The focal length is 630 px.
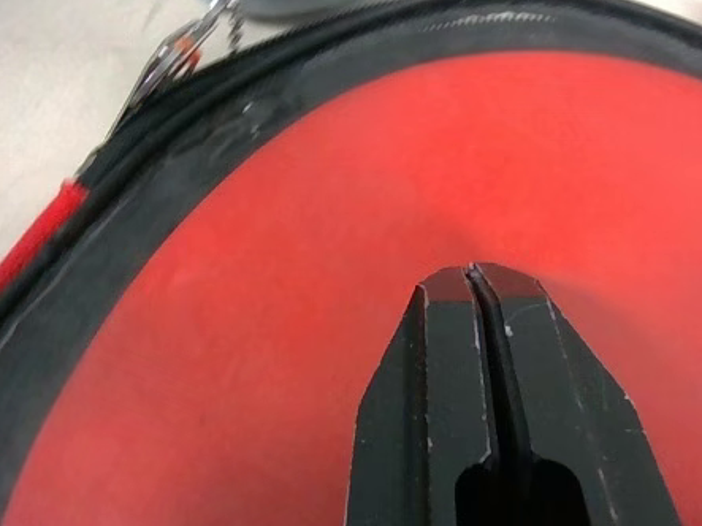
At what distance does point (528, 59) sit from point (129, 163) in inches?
3.26

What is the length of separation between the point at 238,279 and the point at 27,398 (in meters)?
0.037

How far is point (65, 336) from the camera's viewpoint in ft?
0.349

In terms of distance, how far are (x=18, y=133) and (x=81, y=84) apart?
18 millimetres

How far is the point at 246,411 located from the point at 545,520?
0.171 ft

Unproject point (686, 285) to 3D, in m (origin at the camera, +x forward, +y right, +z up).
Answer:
(0.106, 0.059, -0.004)

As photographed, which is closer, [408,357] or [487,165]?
[408,357]

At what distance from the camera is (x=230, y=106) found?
12.1cm

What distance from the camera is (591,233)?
0.111 m

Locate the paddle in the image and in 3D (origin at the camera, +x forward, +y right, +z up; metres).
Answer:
(530, 238), at (0.111, 0.033, 0.004)

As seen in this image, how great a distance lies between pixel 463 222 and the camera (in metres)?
0.114

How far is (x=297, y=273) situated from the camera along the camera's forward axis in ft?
0.364

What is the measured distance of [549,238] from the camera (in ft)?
0.365

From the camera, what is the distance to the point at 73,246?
0.111 metres

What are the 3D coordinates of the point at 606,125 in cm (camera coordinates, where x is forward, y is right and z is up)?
(12.3, 5.2, 2.8)

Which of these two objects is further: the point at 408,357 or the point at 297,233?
the point at 297,233

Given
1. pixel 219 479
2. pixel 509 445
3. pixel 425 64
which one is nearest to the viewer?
pixel 509 445

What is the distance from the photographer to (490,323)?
3.02 inches
